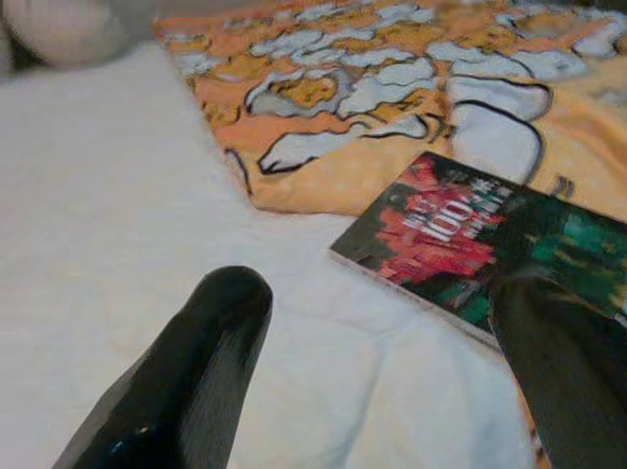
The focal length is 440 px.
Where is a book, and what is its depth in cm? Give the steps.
Position in the image: (486, 239)
Edge pixels: (368, 209), (623, 302)
Size in pixels = sqrt((623 - 368)^2 + (302 - 209)^2) = 271 px
Actual size ≈ 19.8 cm
Distance = focal length * actual size / size in pixels = 440 * 19.8 / 271 = 32.1 cm
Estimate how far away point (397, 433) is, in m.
0.255
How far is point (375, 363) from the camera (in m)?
0.286
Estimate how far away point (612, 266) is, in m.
0.300
